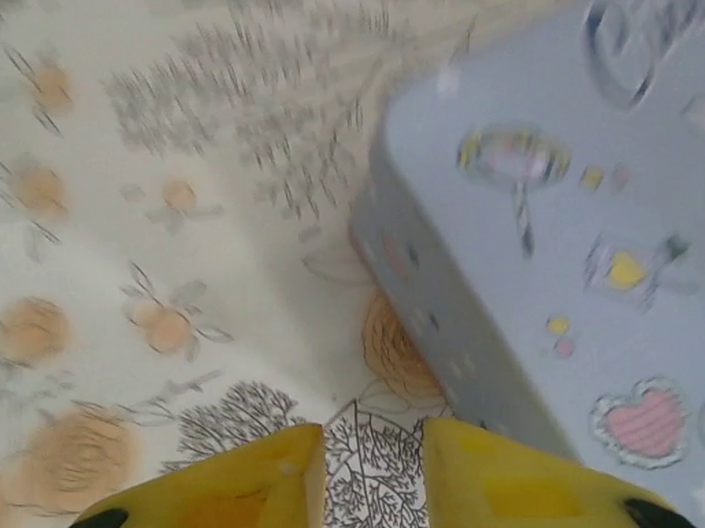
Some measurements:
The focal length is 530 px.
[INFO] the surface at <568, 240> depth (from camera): 10.3 centimetres
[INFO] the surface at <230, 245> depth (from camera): 16.9 centimetres
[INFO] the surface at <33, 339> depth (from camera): 15.7 centimetres
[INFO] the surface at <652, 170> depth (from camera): 10.8 centimetres
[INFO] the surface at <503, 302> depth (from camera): 9.9 centimetres
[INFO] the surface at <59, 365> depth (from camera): 15.6 centimetres
